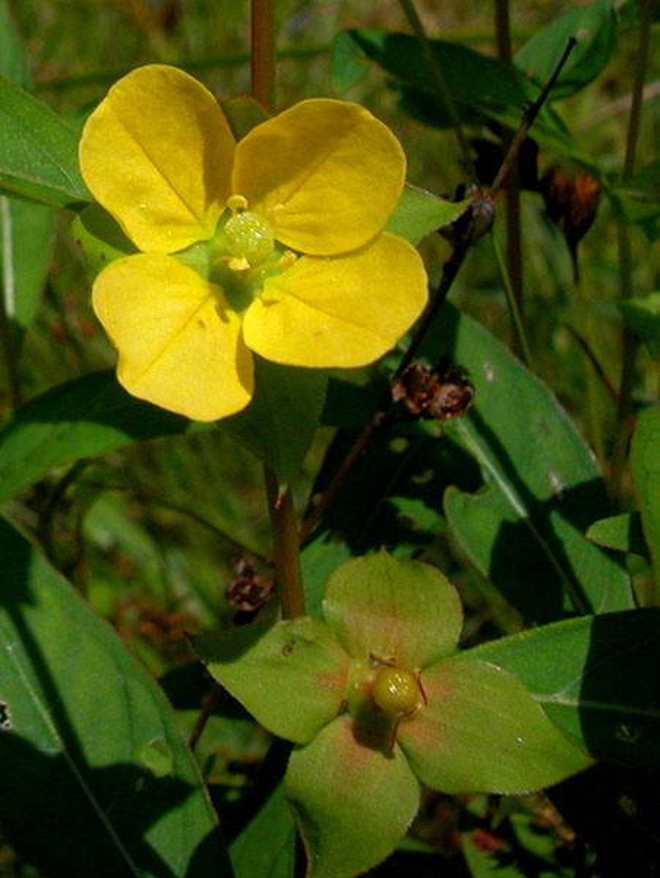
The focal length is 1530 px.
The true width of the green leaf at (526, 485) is 11 mm.
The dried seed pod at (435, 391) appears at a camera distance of 97 mm.
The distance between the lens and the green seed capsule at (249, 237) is 88 mm.
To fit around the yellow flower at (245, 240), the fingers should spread 21 mm.
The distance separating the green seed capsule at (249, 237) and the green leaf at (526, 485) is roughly 30 mm.
